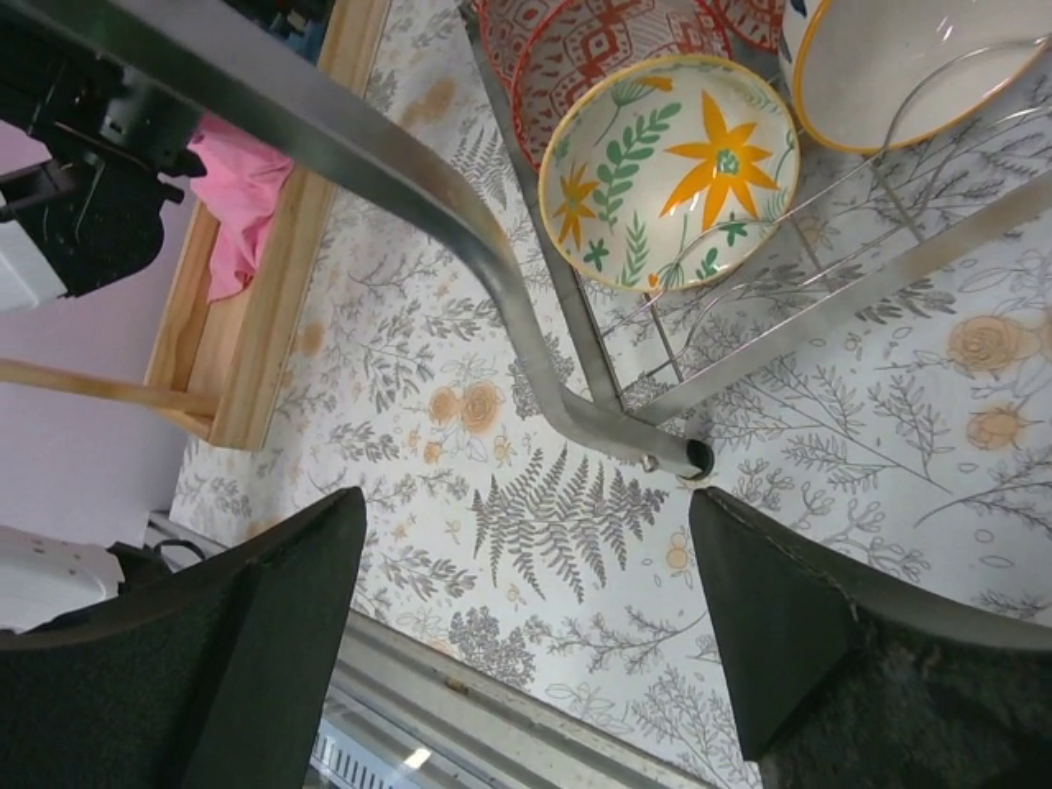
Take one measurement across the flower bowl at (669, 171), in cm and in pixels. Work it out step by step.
True size ≈ 12.0 cm
Opposite edges: (572, 265), (765, 82)
Size in the image = sqrt((765 - 572)^2 + (265 - 82)^2) = 266 px
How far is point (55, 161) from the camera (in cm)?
36.2
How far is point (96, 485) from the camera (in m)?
0.784
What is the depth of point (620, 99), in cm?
30.2
